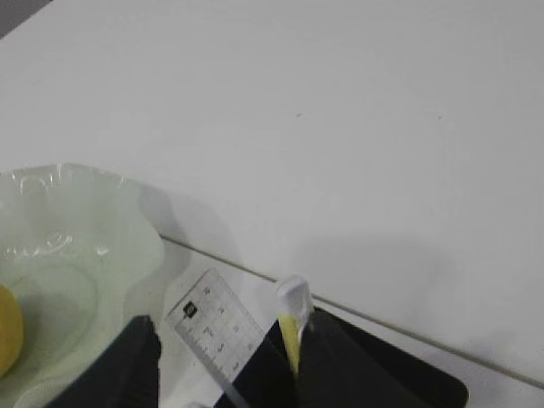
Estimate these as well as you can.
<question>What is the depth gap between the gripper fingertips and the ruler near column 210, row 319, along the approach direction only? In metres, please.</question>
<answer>0.055 metres</answer>
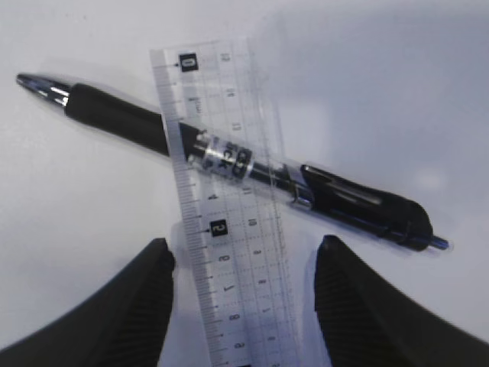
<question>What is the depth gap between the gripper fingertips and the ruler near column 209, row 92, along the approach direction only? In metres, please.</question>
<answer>0.016 metres</answer>
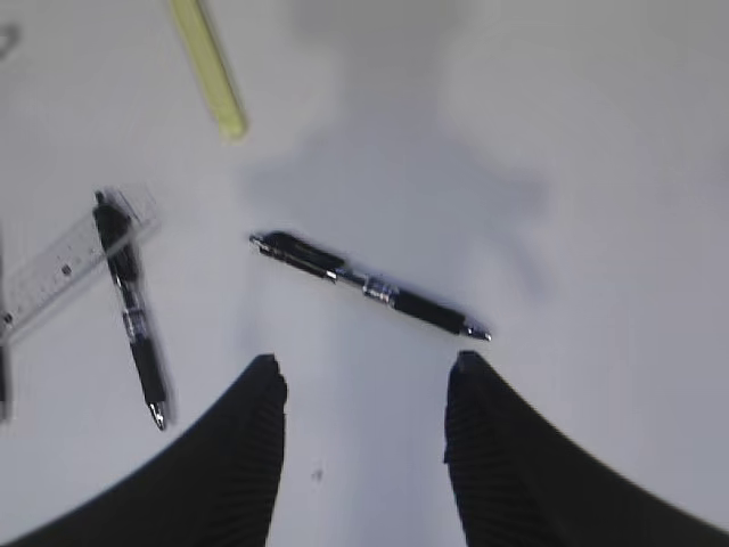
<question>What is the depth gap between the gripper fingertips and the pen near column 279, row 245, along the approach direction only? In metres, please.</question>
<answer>0.197 metres</answer>
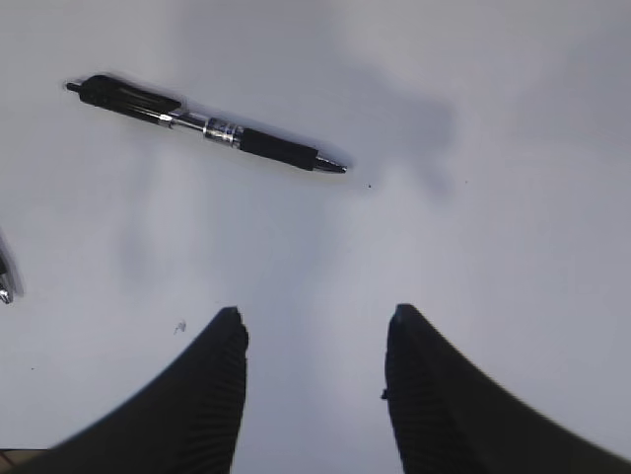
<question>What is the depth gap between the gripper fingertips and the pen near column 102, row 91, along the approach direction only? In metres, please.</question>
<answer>0.152 metres</answer>
